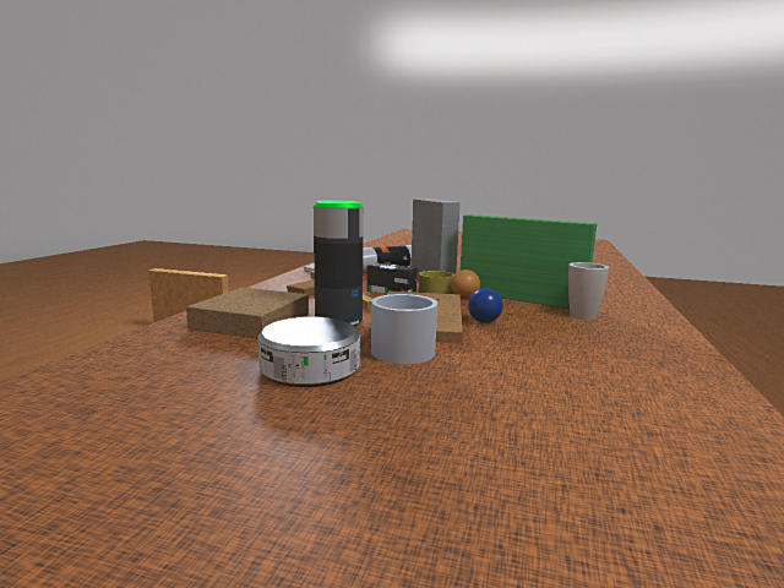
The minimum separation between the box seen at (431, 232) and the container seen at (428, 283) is 8mm.
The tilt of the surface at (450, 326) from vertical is 89°.
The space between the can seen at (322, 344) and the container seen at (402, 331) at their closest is 20mm.
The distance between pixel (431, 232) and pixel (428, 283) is 99mm.
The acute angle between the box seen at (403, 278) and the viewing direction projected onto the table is 62°.
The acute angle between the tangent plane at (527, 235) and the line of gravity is 0°.
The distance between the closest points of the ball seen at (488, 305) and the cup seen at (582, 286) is 91mm.
